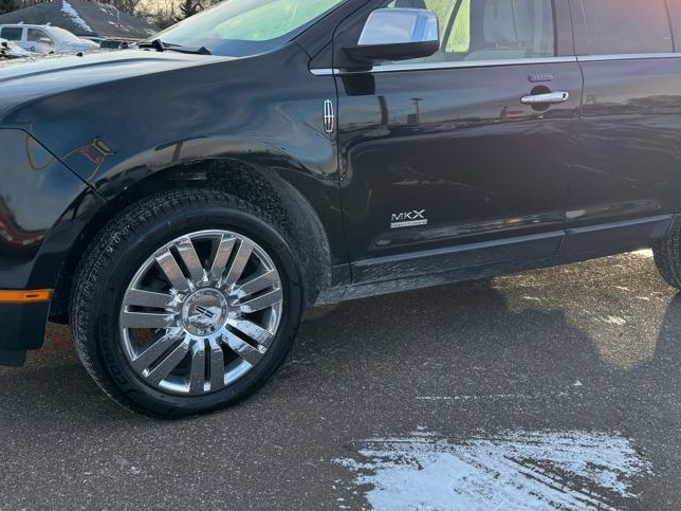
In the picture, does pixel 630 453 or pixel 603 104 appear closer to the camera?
pixel 630 453

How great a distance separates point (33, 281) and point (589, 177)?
8.21 ft

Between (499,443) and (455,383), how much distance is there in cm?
47

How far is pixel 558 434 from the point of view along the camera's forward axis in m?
2.74

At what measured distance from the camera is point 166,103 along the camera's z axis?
8.30 ft

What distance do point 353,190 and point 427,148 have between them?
37 cm

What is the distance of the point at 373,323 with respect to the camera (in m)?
3.75

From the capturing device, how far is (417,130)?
2967 millimetres

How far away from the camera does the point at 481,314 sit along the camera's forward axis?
3.91 meters

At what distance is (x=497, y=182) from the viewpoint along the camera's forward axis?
3.24 m

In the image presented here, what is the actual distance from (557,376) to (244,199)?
154cm

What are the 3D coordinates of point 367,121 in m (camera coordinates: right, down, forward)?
(0.11, -0.53, 2.87)

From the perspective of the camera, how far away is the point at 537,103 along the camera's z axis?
3.26 m

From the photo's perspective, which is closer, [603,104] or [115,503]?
[115,503]

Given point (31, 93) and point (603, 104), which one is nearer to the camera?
point (31, 93)

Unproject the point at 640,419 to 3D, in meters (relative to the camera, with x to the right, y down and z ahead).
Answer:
(1.15, 0.63, 2.87)

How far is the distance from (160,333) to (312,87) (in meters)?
1.08

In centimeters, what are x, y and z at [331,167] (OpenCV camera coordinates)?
(-3, -34, 284)

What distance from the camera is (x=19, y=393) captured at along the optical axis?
9.47 feet

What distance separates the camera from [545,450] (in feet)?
8.64

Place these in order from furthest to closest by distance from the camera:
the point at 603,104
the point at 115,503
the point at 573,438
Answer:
the point at 603,104 → the point at 573,438 → the point at 115,503

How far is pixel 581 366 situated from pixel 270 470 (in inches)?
61.9

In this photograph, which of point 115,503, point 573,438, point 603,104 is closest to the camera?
point 115,503
